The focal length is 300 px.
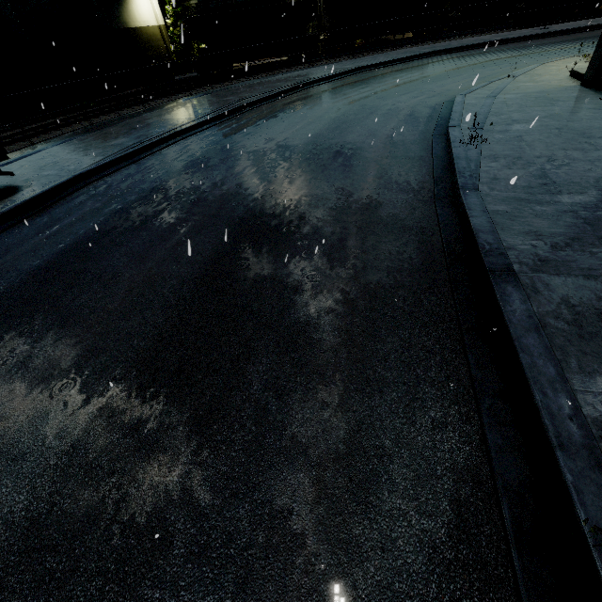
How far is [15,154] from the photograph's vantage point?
14461 mm

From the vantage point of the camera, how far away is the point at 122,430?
3.27 meters

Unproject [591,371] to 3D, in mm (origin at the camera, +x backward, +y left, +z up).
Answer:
(-2828, -2726, -658)

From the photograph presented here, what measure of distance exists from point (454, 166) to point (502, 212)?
215 centimetres

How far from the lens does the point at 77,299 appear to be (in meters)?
5.18

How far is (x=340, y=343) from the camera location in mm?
3771

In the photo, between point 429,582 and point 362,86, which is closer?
point 429,582

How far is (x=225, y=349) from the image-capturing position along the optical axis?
3939mm

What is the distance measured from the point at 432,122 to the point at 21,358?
485 inches

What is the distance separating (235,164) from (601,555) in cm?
1048

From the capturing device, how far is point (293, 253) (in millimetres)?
5402

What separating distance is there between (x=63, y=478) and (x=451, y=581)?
11.5 feet

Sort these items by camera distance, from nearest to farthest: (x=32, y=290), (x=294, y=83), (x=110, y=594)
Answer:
(x=110, y=594) < (x=32, y=290) < (x=294, y=83)

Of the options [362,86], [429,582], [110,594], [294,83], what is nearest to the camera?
[429,582]

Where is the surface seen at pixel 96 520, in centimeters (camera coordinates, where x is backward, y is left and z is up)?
(-266, 181, -194)

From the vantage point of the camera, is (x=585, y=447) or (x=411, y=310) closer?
(x=585, y=447)

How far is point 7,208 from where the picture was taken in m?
8.29

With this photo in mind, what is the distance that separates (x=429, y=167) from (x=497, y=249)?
4.07 meters

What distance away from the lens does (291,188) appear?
24.8 ft

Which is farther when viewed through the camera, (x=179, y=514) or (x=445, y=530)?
(x=179, y=514)

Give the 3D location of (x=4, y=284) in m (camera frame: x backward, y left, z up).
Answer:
(-5.86, 5.78, 0.32)

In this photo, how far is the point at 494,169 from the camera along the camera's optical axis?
629 centimetres

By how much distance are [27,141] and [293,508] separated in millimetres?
21988
